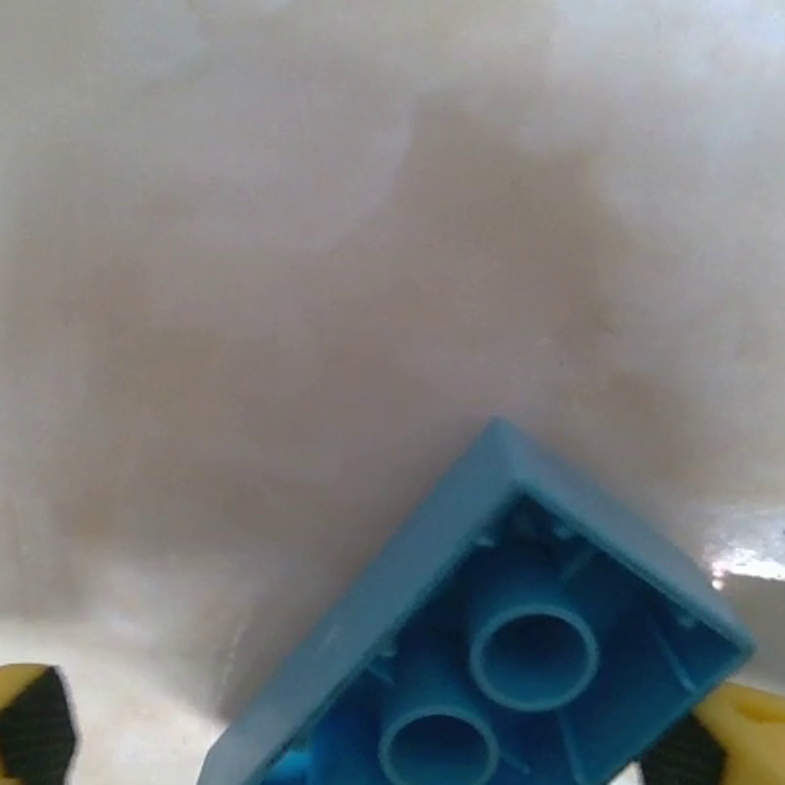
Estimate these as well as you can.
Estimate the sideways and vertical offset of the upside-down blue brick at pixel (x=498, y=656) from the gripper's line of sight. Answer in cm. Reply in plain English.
Move 1.5cm right and 1.5cm up.
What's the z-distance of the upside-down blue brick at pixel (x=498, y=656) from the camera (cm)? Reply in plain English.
About 8.1cm.
